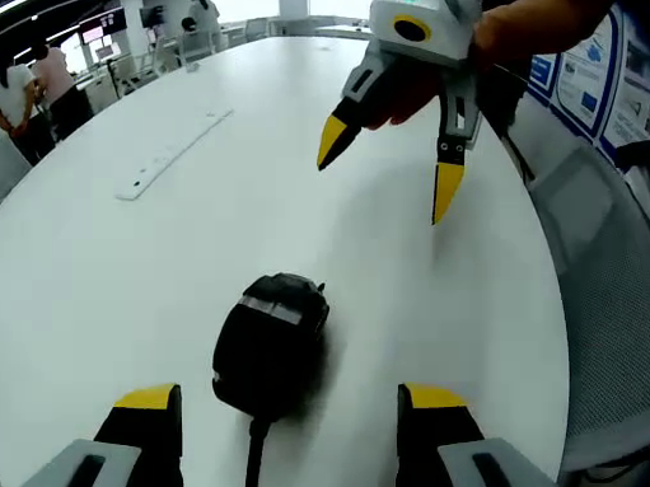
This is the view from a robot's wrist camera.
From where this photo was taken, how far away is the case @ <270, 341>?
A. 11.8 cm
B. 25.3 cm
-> A.
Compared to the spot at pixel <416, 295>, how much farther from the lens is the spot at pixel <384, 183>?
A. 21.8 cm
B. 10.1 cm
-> B.
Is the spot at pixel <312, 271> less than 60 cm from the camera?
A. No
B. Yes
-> B.
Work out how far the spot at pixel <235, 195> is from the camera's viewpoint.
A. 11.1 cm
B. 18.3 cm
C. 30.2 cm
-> C.
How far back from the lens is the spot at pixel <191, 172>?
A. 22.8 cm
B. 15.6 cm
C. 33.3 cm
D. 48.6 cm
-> C.
